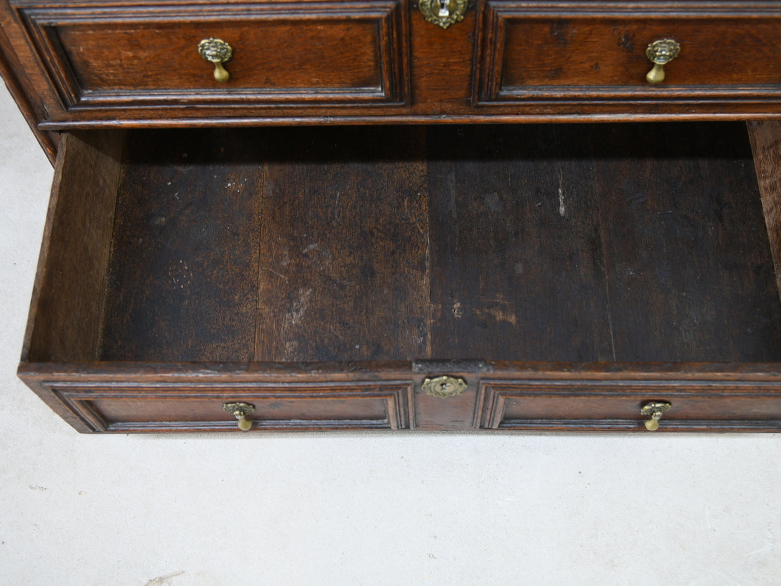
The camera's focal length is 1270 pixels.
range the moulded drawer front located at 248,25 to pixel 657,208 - 2 feet
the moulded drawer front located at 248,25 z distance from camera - 4 feet
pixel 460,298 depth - 5 feet
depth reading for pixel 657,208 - 5 feet
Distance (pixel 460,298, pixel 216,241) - 1 foot
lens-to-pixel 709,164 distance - 5 feet
